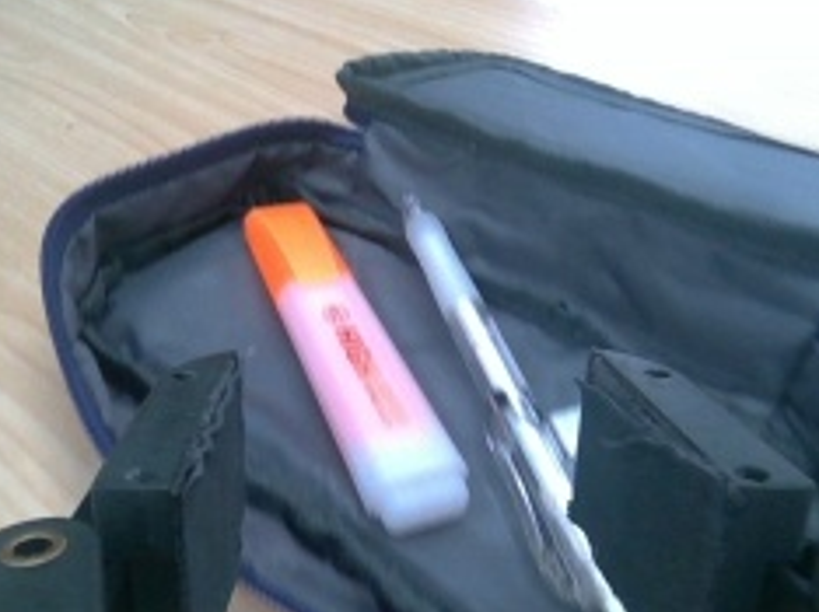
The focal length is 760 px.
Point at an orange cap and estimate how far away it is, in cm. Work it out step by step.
Pixel: (292, 243)
Endpoints: (256, 262), (325, 228)
Size in pixels = √((325 − 256)² + (262 − 228)²) = 77 px
Physical size ≈ 2.4 cm
Depth = focal length × physical size ÷ size in pixels = 760 × 2.4 ÷ 77 = 23.7 cm
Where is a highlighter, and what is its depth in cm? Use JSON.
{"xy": [404, 463], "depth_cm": 17.6}
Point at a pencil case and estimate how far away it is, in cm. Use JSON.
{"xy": [680, 243], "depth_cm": 20.0}
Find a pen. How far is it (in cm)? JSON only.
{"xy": [523, 435], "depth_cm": 18.2}
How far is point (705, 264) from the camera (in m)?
0.196
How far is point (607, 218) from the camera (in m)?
0.214
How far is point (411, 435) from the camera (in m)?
0.181
